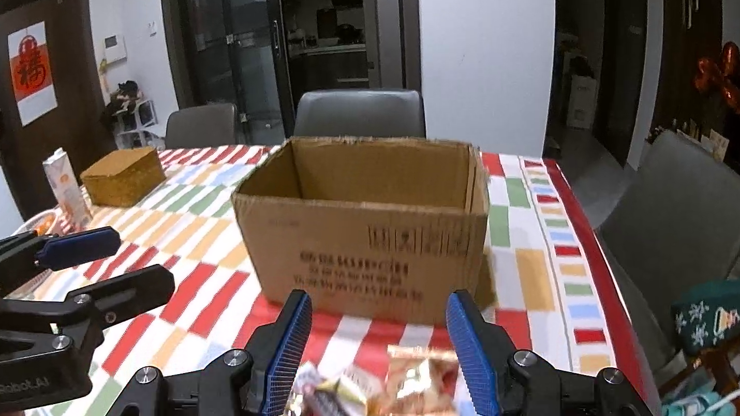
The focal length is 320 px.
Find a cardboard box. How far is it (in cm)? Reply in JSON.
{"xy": [379, 226], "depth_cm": 25.6}
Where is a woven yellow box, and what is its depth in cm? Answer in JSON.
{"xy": [122, 177], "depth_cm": 56.3}
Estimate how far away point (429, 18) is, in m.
1.18
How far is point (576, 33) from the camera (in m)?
2.78
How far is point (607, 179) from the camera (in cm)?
203.4
